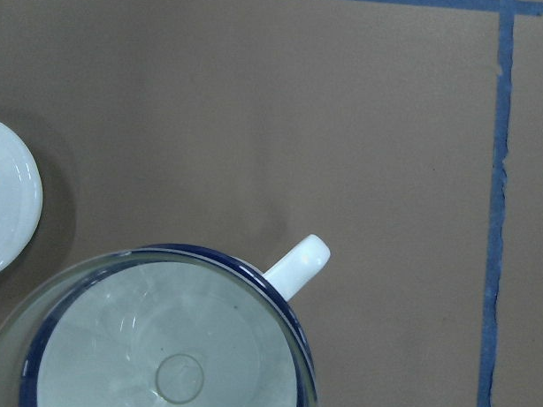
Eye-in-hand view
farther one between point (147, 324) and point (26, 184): point (26, 184)
